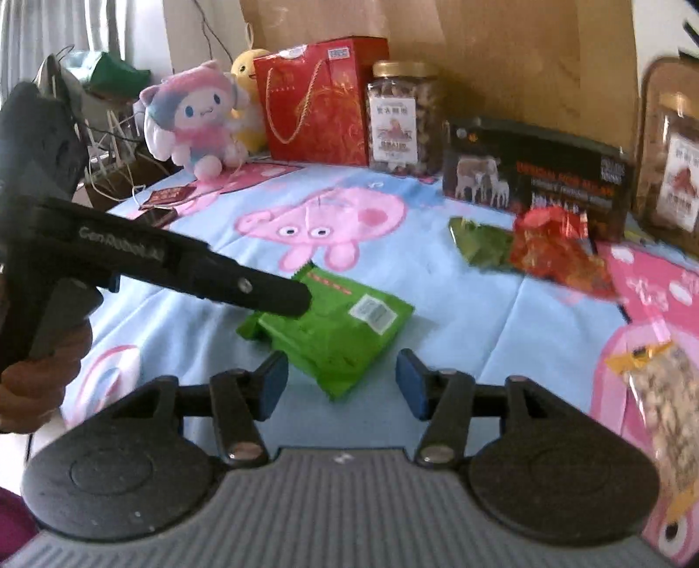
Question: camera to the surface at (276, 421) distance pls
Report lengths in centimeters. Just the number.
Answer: 14.3

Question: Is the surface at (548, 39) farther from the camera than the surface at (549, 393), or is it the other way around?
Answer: surface at (548, 39)

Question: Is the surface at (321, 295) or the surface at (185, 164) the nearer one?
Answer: surface at (321, 295)

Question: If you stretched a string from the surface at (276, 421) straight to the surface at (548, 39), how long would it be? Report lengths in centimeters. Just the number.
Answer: 53.1

